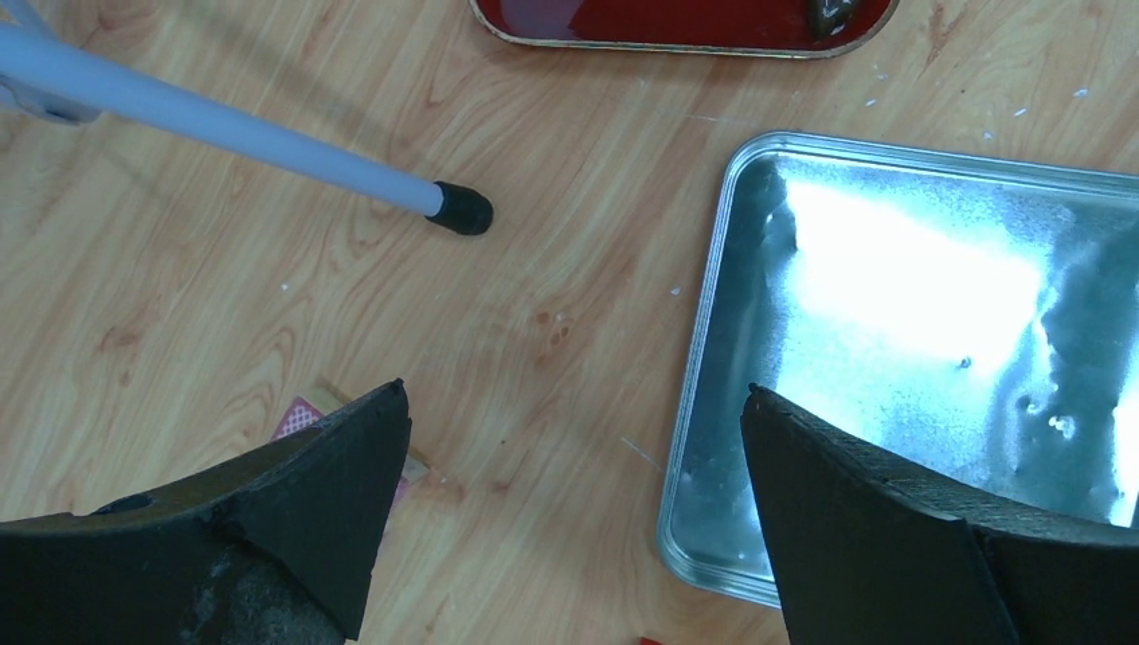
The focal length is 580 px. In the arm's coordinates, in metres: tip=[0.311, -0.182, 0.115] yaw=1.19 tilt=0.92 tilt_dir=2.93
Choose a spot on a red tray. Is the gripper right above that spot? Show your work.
Red tray: at (746, 27)
Going straight down, the gripper lands at: (624, 372)
Error right in the image ~ 0.048 m
Error up in the image ~ 0.142 m
Image right, in the arm's axes = (cos(yaw), sin(yaw)) = (cos(1.19), sin(1.19)) = (0.372, 0.928)
Image up, in the arm's axes = (-sin(yaw), cos(yaw)) = (-0.928, 0.372)
Move = error right * image right + error up * image up = 0.048 * (0.372, 0.928) + 0.142 * (-0.928, 0.372) = (-0.114, 0.097) m
Goal = tip + move = (0.311, -0.182) + (-0.114, 0.097) = (0.197, -0.085) m
Distance to move = sqrt((-0.114)**2 + 0.097**2) = 0.150 m
Lined up (within 0.02 m)? 0.150 >= 0.02, so no
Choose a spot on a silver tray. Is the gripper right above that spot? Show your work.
Silver tray: at (919, 298)
Going straight down, the gripper lands at: (624, 372)
Error right in the image ~ 0.116 m
Error up in the image ~ 0.031 m
Image right, in the arm's axes = (cos(yaw), sin(yaw)) = (cos(1.19), sin(1.19)) = (0.372, 0.928)
Image up, in the arm's axes = (-sin(yaw), cos(yaw)) = (-0.928, 0.372)
Move = error right * image right + error up * image up = 0.116 * (0.372, 0.928) + 0.031 * (-0.928, 0.372) = (0.014, 0.119) m
Goal = tip + move = (0.311, -0.182) + (0.014, 0.119) = (0.325, -0.063) m
Distance to move = sqrt(0.014**2 + 0.119**2) = 0.120 m
Lined up (within 0.02 m)? 0.120 >= 0.02, so no
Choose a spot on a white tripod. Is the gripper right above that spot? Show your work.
White tripod: at (65, 86)
Going straight down, the gripper lands at: (624, 372)
Error right in the image ~ -0.127 m
Error up in the image ~ 0.076 m
Image right, in the arm's axes = (cos(yaw), sin(yaw)) = (cos(1.19), sin(1.19)) = (0.372, 0.928)
Image up, in the arm's axes = (-sin(yaw), cos(yaw)) = (-0.928, 0.372)
Move = error right * image right + error up * image up = -0.127 * (0.372, 0.928) + 0.076 * (-0.928, 0.372) = (-0.118, -0.090) m
Goal = tip + move = (0.311, -0.182) + (-0.118, -0.090) = (0.193, -0.272) m
Distance to move = sqrt((-0.118)**2 + (-0.090)**2) = 0.148 m
Lined up (within 0.02 m)? 0.148 >= 0.02, so no
